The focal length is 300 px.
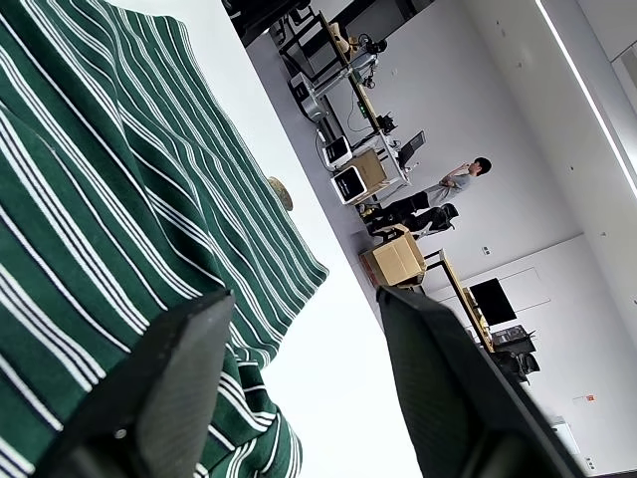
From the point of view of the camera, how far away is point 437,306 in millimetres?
78

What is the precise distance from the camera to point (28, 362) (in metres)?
0.120

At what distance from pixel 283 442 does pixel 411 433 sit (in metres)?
0.161

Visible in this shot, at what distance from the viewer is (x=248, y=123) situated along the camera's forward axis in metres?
0.475

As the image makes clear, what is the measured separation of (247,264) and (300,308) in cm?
9.2

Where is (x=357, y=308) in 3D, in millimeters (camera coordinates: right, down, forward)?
(73, 84, 530)

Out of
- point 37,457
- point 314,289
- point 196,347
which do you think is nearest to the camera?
point 196,347

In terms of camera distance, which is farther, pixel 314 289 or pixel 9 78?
pixel 314 289

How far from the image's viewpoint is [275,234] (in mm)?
386

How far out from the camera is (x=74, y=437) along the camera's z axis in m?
0.049

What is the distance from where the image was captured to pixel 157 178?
0.753 feet

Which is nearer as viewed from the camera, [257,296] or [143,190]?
[143,190]

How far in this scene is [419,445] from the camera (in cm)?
7.3

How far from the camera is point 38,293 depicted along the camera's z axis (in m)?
0.134

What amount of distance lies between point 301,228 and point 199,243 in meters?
0.264

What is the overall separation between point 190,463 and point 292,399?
22.2 centimetres

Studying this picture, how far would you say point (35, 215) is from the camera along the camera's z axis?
14.2 cm

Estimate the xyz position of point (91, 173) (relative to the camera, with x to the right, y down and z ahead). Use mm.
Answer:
(-134, -52, 179)

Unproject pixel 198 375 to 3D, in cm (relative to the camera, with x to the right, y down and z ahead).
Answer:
(-2.9, 2.8, 7.5)

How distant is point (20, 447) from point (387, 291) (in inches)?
5.68

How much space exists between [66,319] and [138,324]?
0.110 ft

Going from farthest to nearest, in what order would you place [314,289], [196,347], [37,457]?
1. [314,289]
2. [37,457]
3. [196,347]
